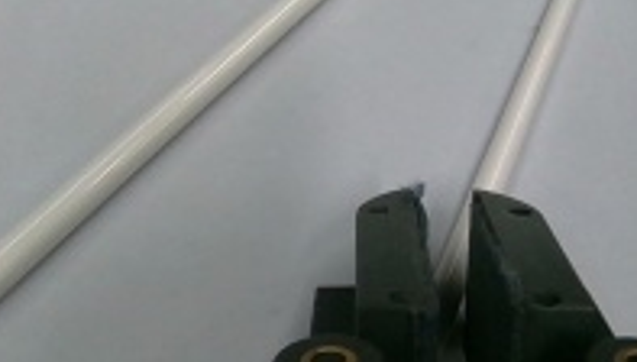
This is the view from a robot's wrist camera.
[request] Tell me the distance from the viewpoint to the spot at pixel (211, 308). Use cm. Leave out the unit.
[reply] 11.5
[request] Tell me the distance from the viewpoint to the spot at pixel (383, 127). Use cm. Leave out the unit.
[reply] 12.7
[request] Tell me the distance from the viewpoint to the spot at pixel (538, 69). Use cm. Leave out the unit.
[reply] 13.0
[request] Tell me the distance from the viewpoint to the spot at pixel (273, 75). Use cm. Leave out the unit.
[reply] 13.2
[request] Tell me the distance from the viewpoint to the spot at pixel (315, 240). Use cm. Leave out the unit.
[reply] 11.9
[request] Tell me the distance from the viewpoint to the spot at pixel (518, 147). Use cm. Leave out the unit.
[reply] 12.4
